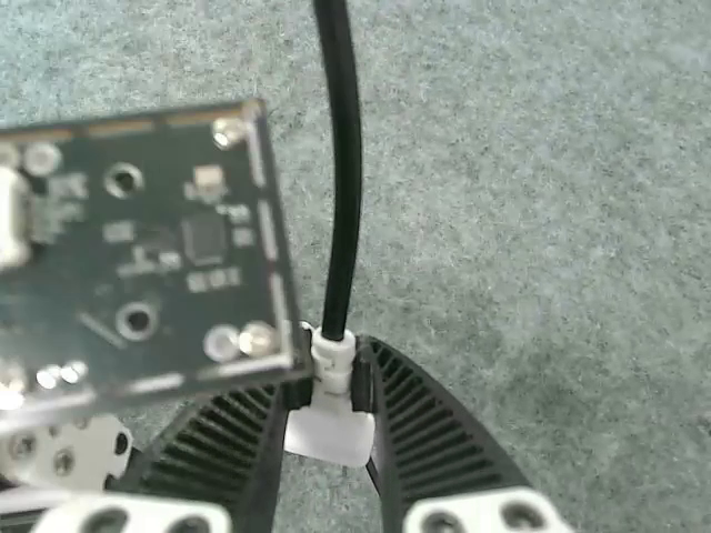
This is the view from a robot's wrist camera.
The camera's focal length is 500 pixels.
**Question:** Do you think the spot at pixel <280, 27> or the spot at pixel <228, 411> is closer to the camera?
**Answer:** The spot at pixel <228, 411> is closest.

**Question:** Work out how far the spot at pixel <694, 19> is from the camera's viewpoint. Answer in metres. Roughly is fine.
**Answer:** I'd estimate 0.29 meters.

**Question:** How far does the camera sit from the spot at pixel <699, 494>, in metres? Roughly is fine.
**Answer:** 0.21 meters, roughly.

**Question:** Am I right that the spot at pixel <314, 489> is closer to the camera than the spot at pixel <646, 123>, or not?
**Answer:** Yes

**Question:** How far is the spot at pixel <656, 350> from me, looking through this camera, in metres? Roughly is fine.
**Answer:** Depth: 0.23 meters.

